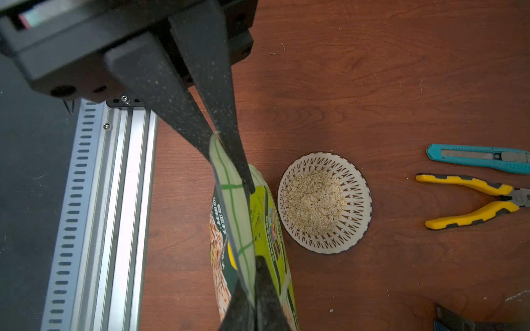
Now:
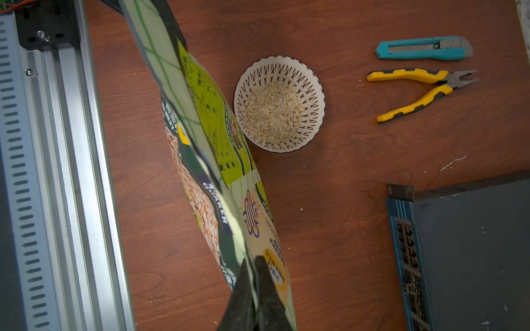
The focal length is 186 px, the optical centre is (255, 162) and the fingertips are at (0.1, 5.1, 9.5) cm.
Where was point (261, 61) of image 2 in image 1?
[309, 155]
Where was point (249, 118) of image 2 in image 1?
[289, 205]
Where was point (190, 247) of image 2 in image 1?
[205, 324]
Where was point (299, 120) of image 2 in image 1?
[340, 214]
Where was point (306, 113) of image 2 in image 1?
[349, 209]
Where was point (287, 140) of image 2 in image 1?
[325, 233]
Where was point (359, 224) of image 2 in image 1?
out of view
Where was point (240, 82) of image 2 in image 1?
[287, 171]
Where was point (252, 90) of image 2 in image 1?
[295, 176]
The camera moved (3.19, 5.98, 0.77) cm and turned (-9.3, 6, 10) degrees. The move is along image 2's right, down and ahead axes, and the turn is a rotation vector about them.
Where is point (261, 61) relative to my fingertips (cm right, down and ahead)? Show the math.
Same point in image 1: (309, 155)
Lens distortion: small, but non-square pixels can throw off triangulation
Depth by eye: about 23.3 cm
Right of the camera: about 0.8 cm
Down from the camera: about -11.8 cm
From the fingertips = (right, down, depth) - fingertips = (0.8, -11.8, 23.3) - (0.1, 5.1, 9.5) = (0.7, -16.9, 13.8) cm
Between the fingers? no
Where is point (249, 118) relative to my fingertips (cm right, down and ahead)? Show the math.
Same point in image 1: (289, 205)
Lens distortion: small, but non-square pixels can throw off triangulation
Depth by eye: about 25.5 cm
Right of the camera: about -0.8 cm
Down from the camera: about -5.6 cm
From the fingertips = (right, down, depth) - fingertips = (-0.8, -5.6, 25.5) - (0.1, 5.1, 9.5) = (-0.9, -10.7, 16.0) cm
Between the fingers? no
